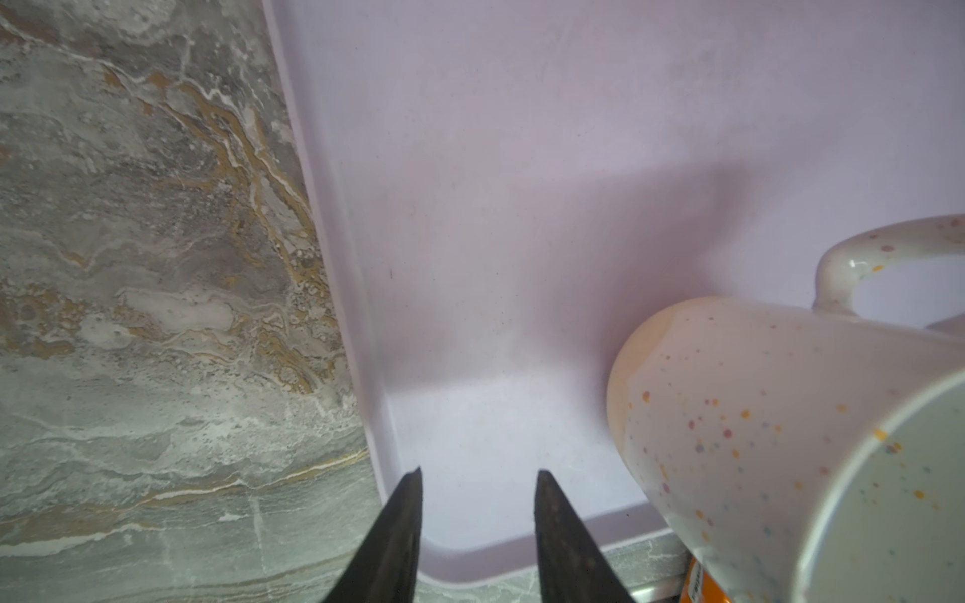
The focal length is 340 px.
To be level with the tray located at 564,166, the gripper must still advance 3.4 in.
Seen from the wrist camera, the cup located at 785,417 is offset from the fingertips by 2.9 in right.
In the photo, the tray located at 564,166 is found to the right of the gripper.
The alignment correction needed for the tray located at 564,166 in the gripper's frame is 1.4 in right and 2.7 in up.
